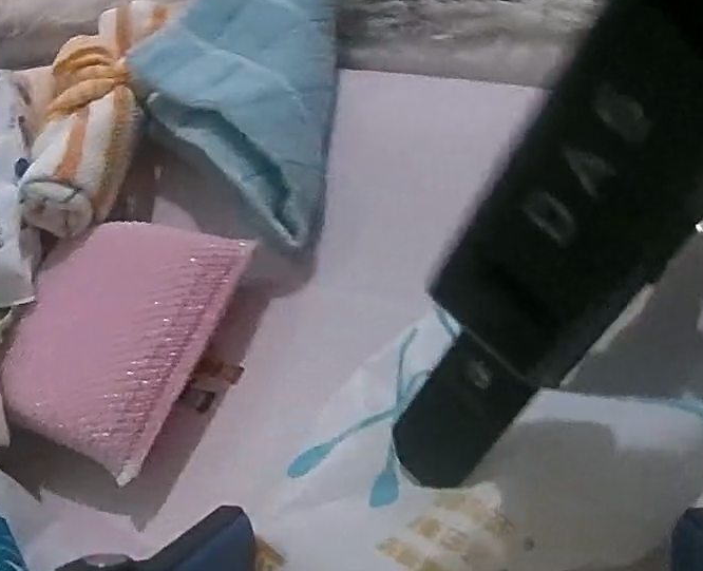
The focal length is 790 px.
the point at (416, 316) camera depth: 0.229 m.
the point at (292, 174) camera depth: 0.264 m.
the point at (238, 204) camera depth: 0.295 m.
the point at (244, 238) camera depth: 0.282 m.
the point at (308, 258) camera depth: 0.264 m.
